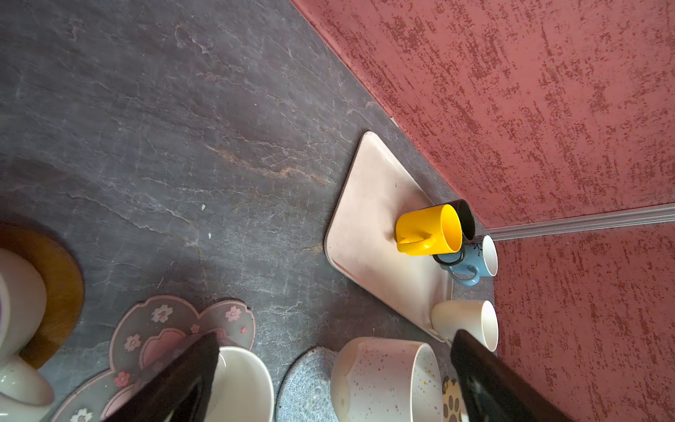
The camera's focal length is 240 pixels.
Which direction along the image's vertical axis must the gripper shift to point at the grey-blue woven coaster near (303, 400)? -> Down in the wrist-cam view.
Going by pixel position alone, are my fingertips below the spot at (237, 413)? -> No.
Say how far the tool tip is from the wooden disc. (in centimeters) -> I estimate 21.4cm.
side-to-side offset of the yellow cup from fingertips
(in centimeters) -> Looks like 16.9cm right.
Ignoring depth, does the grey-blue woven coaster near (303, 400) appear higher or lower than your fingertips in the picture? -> The grey-blue woven coaster near (303, 400) is lower in the picture.
